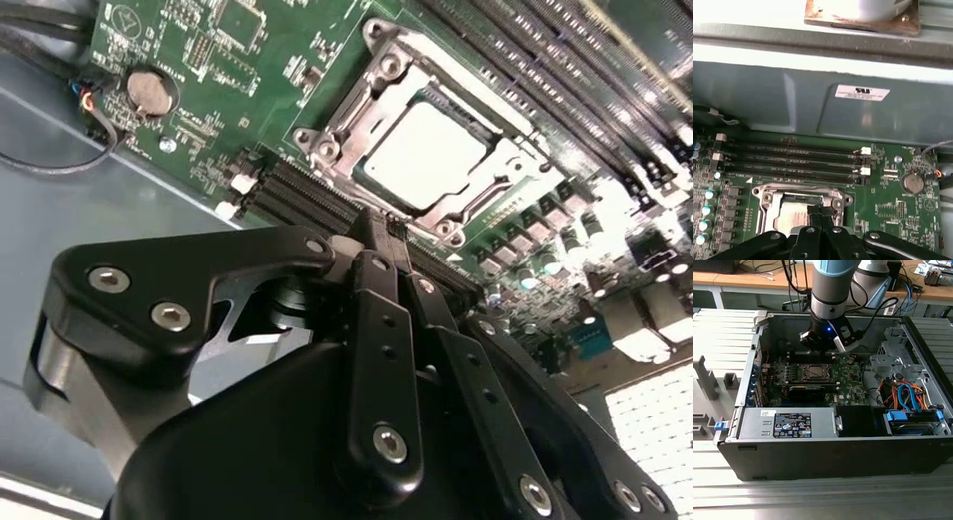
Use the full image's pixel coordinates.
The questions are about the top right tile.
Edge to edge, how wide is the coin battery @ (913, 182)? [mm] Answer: Approx. 22 millimetres
